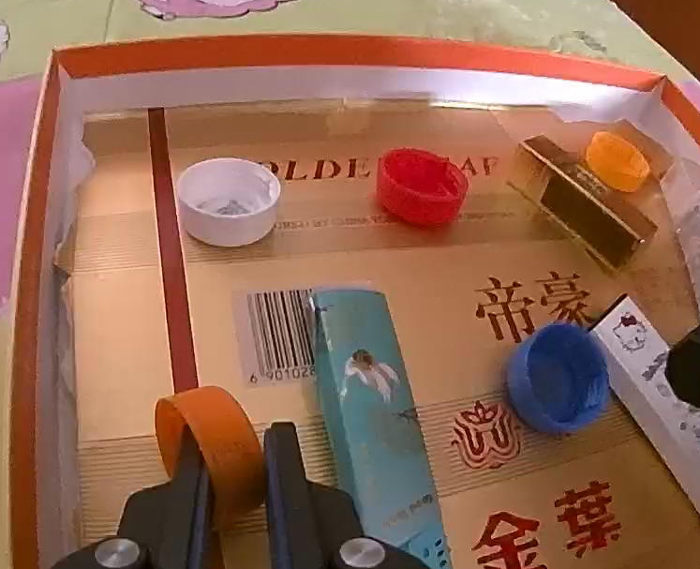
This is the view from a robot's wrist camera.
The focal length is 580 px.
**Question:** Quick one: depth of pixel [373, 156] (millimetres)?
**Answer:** 211 mm.

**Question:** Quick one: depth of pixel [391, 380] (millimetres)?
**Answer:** 139 mm.

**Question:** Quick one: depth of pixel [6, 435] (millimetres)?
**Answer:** 95 mm.

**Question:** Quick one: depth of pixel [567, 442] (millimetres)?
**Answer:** 156 mm.

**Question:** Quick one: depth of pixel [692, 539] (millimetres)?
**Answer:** 145 mm.

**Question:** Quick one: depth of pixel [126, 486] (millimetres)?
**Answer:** 121 mm.

